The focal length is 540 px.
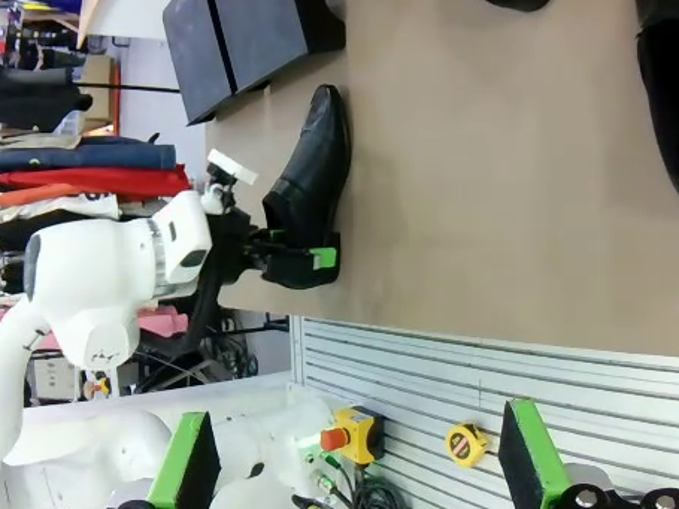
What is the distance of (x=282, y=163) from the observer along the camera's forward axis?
853 millimetres

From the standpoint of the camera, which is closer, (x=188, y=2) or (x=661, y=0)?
(x=661, y=0)

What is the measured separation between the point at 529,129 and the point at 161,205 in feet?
5.625

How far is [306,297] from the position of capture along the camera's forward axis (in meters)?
0.818

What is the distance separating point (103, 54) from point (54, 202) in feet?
16.405

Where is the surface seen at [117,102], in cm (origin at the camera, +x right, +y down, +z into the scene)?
(-259.8, -177.9, 581.8)

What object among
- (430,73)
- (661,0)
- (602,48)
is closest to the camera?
(661,0)

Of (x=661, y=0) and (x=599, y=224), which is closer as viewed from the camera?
(x=661, y=0)

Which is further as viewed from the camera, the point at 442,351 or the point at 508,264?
the point at 442,351

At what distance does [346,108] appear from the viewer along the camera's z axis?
707mm

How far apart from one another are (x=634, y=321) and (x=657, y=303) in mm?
26

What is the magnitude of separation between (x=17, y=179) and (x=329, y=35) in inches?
55.92

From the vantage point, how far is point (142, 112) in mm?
5022

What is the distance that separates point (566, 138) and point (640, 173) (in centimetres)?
8.0

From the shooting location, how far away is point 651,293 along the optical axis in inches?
15.22

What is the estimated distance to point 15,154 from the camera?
1595mm

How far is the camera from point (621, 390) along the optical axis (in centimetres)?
53.8

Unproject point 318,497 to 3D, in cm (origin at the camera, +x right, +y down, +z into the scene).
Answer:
(-4.3, 48.8, 101.6)

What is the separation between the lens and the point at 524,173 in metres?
0.486

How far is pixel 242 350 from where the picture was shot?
323.9 cm

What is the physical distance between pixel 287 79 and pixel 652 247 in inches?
24.42

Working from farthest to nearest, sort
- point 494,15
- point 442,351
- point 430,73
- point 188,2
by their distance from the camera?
point 188,2 → point 442,351 → point 430,73 → point 494,15

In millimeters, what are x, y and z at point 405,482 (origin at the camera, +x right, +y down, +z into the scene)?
(110, 384, 854)
